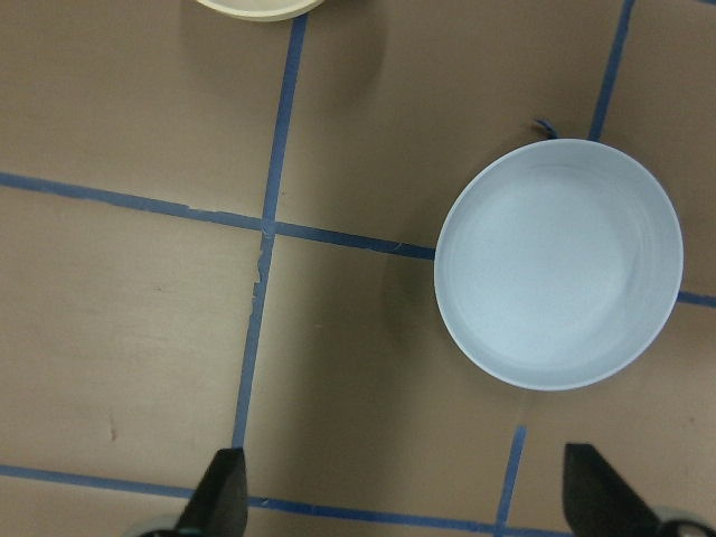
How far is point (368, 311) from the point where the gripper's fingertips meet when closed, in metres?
0.273

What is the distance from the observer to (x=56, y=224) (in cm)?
40.6

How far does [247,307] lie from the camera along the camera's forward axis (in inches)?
16.74

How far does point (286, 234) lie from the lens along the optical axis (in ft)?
1.371

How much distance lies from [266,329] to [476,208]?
0.197 meters

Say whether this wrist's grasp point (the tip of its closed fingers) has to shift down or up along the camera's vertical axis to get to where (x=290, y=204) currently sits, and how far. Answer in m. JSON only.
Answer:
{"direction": "up", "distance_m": 0.110}

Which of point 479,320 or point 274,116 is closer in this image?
point 274,116

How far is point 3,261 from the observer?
16.07 inches

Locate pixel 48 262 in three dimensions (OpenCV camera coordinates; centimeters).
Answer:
(-24.7, -0.6, 41.0)

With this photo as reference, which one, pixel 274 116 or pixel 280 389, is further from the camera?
pixel 280 389

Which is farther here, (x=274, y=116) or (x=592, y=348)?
(x=592, y=348)

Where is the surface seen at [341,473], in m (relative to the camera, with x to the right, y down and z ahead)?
(-0.017, 0.178, 0.453)

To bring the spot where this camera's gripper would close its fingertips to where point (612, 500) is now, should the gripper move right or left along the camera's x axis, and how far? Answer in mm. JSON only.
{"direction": "right", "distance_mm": 45}

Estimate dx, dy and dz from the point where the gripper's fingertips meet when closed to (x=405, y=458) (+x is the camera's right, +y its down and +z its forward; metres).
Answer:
(0.027, 0.107, 0.294)

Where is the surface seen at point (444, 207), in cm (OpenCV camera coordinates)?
(6.8, -5.1, 42.3)

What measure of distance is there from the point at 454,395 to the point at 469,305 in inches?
3.18

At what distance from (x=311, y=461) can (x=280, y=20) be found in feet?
1.179

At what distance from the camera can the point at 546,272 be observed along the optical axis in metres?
0.434

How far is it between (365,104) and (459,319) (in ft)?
0.617

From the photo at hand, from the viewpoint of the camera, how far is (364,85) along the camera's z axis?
40.3 centimetres

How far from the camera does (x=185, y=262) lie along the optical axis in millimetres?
416

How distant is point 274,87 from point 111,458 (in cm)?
33.5

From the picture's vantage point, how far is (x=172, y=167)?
15.92 inches

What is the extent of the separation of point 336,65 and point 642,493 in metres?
0.464

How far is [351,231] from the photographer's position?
16.57 inches
